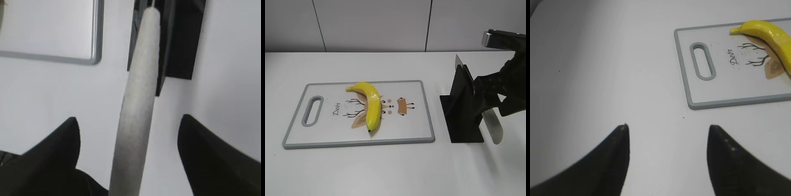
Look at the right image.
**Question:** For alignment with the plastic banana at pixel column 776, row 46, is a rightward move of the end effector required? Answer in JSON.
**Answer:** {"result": true}

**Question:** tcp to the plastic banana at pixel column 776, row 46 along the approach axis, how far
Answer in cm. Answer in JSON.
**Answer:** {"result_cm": 34.6}

